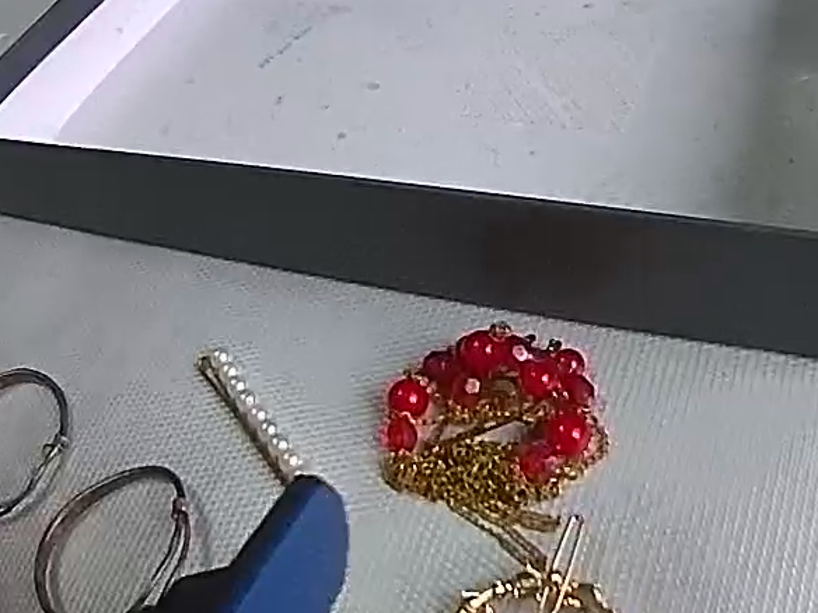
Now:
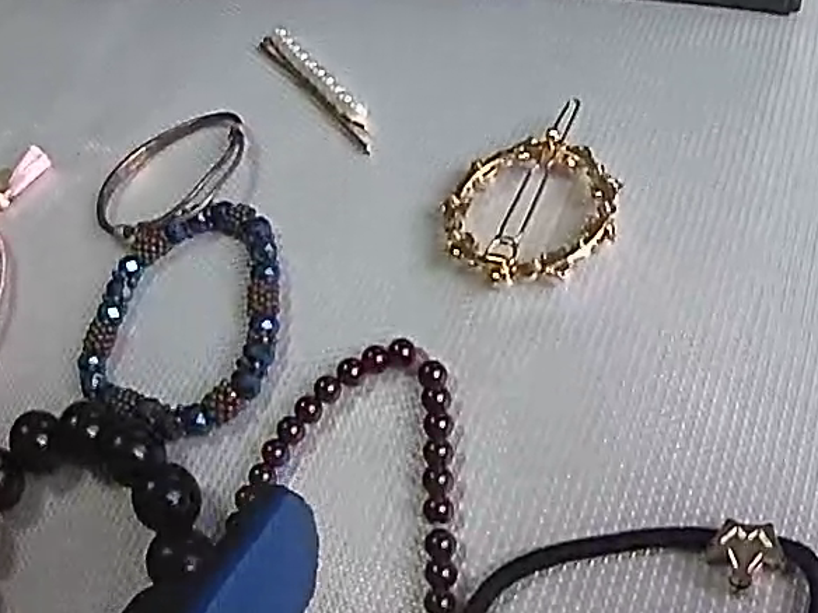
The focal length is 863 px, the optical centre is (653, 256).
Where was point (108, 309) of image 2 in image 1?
out of view
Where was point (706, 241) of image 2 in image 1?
out of view
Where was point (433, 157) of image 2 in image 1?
[412, 569]
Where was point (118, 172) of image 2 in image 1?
[54, 528]
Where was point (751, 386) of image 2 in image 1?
out of view
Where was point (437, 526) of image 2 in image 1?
out of view
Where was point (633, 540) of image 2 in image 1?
out of view
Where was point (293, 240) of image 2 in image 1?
out of view
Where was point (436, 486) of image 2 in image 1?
out of view
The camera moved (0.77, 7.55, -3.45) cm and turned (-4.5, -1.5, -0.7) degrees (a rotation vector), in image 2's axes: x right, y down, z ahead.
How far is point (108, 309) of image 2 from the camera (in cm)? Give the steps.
Same point in image 1: out of view, so can't triangulate
Depth ≈ 17.8 cm
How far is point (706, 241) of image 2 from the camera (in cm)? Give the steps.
Same point in image 1: out of view, so can't triangulate
Depth ≈ 18.6 cm
